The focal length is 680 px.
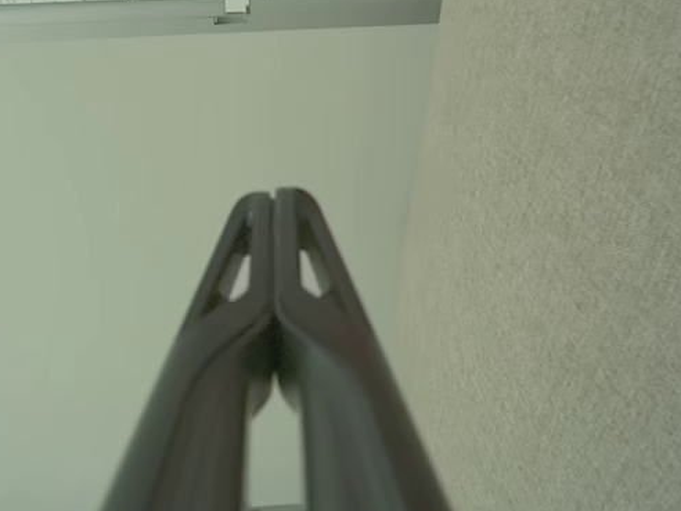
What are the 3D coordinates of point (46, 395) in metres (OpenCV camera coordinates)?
(-0.431, 0.208, 0.997)

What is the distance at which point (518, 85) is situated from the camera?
29.0 centimetres

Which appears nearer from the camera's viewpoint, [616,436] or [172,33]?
[616,436]

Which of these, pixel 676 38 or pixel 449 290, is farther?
pixel 449 290

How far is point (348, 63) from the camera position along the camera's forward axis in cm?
74.5

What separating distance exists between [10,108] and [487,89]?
0.575 m

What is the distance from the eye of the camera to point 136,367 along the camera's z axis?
994 millimetres

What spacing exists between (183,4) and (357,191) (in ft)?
1.067

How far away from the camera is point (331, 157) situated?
82.3 centimetres

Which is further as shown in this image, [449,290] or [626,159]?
[449,290]

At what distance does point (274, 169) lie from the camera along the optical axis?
81.9 centimetres

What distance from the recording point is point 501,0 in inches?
11.82

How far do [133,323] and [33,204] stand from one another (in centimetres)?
23.2

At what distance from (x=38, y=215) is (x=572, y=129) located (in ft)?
2.298

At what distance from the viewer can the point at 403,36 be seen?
738mm

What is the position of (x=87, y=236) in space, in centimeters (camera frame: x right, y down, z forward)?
(-31.1, -2.1, 82.4)

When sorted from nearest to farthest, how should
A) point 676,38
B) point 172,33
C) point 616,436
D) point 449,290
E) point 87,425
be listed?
point 676,38, point 616,436, point 449,290, point 172,33, point 87,425

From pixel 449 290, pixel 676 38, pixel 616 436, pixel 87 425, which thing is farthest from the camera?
pixel 87 425

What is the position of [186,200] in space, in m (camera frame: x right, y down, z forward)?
(-0.187, -0.065, 0.821)

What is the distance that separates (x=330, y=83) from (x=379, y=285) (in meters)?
0.334

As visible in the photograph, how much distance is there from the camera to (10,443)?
1.060 meters

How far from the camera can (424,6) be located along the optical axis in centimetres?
72.0

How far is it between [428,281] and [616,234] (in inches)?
8.52
